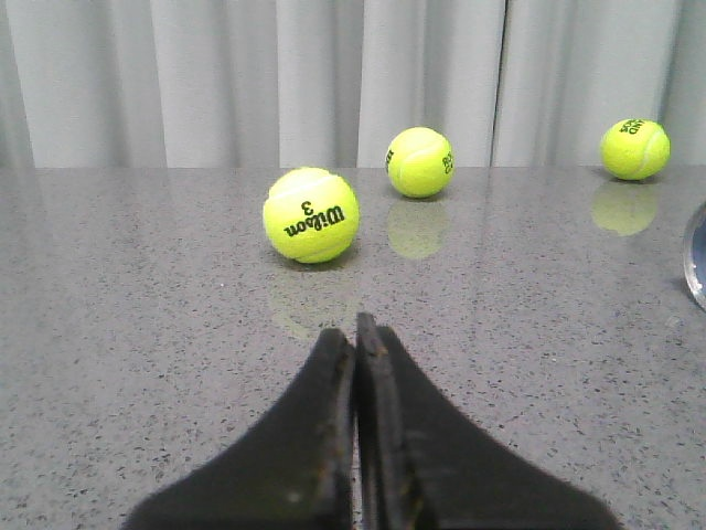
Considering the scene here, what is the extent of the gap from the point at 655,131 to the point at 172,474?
56.4 centimetres

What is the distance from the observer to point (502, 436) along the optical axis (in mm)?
233

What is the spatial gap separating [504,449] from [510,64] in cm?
62.4

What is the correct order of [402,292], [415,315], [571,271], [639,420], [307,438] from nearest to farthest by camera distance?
[307,438], [639,420], [415,315], [402,292], [571,271]

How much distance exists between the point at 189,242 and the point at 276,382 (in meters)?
0.211

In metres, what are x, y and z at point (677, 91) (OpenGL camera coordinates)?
(0.399, 0.184, -0.671)

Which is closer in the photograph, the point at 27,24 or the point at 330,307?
the point at 330,307

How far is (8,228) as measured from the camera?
0.477 metres

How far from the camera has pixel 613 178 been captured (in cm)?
61.6

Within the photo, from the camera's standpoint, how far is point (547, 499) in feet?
0.198

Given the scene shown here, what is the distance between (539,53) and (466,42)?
0.086 meters

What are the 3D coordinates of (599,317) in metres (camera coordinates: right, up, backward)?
(0.147, -0.046, -0.327)

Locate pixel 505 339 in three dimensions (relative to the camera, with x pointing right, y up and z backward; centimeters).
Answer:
(8.5, -5.6, -30.5)

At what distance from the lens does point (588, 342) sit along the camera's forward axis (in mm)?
300

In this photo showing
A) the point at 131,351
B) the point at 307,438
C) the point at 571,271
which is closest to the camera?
the point at 307,438

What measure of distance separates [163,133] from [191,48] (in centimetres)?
10.9

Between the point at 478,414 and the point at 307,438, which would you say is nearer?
the point at 307,438

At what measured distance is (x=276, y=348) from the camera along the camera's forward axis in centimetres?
29.7

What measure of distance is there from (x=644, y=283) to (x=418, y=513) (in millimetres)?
360

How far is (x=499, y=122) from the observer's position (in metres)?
0.658

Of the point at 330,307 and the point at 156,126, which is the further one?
the point at 156,126

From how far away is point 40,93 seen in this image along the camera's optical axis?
63.3 centimetres

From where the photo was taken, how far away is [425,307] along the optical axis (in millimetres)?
339
